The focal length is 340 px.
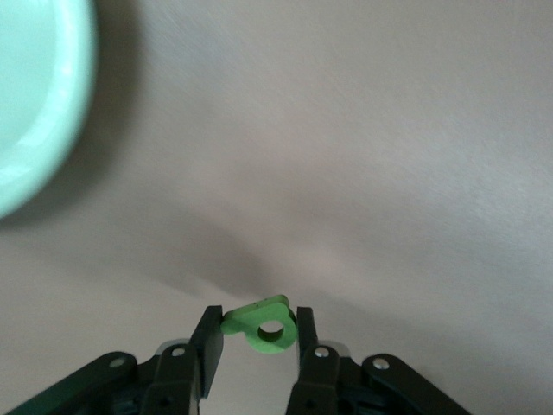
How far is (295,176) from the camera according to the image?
174 millimetres

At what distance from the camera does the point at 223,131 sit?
0.169 meters

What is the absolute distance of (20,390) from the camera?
0.217m

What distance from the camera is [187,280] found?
192mm

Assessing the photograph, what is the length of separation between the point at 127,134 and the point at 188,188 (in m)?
0.041

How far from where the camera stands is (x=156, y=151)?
17.3 centimetres

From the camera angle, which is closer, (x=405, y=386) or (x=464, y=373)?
(x=405, y=386)

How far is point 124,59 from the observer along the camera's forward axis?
0.161 metres

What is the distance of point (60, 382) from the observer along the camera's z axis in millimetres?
99

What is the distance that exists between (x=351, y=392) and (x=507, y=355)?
145mm

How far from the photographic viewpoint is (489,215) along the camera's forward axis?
174 mm

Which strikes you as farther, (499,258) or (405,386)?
(499,258)

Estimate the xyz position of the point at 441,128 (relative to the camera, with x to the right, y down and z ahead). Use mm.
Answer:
(80, -41, 164)

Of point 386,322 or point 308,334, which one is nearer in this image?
point 308,334

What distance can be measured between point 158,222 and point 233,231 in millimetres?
42

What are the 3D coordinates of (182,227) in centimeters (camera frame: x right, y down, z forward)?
(-5.3, 0.9, 18.3)

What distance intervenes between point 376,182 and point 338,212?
0.081 ft
